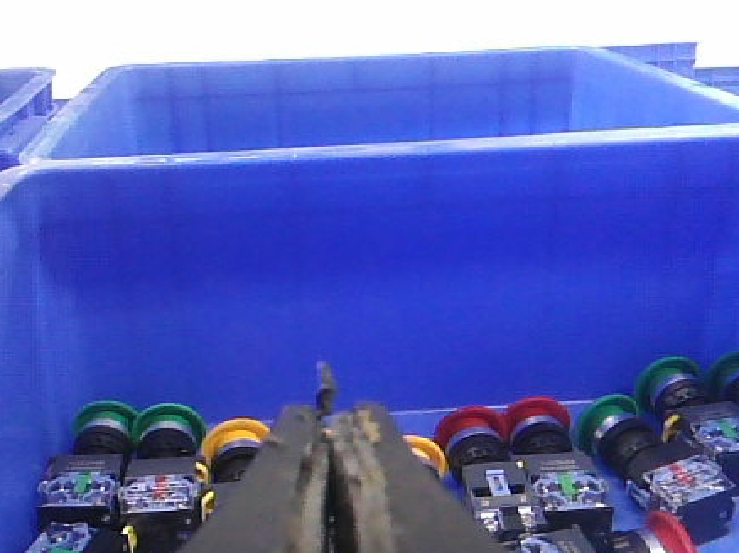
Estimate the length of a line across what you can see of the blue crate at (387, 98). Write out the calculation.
Physical size ≈ 42.5 cm
Edges: (59, 114), (700, 86)
Size in the image = sqrt((700 - 59)^2 + (114 - 86)^2) = 642 px
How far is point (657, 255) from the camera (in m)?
0.45
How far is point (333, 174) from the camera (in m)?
0.42
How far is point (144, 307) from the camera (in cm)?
44.1
